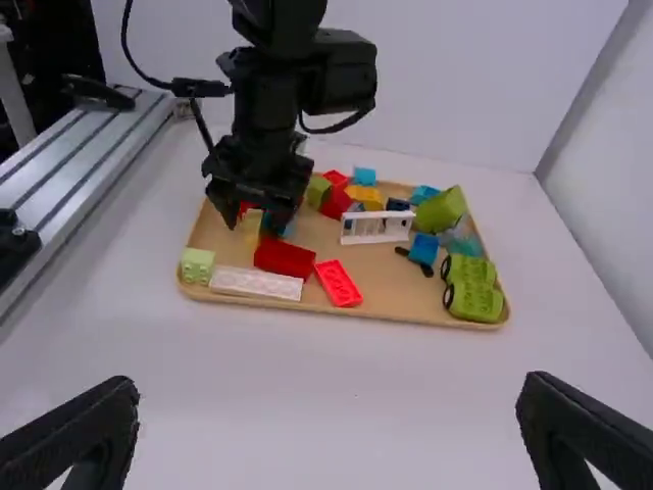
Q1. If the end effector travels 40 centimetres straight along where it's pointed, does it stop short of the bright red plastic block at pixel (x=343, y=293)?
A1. No

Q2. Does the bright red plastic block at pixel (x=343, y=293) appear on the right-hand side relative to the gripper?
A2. Yes

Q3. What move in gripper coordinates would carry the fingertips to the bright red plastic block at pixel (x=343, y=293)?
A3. Right 1.5 centimetres / down 16.2 centimetres / forward 30.4 centimetres

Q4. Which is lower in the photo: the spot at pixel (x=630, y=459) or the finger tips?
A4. The spot at pixel (x=630, y=459)

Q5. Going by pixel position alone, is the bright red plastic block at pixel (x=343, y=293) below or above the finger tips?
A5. Above

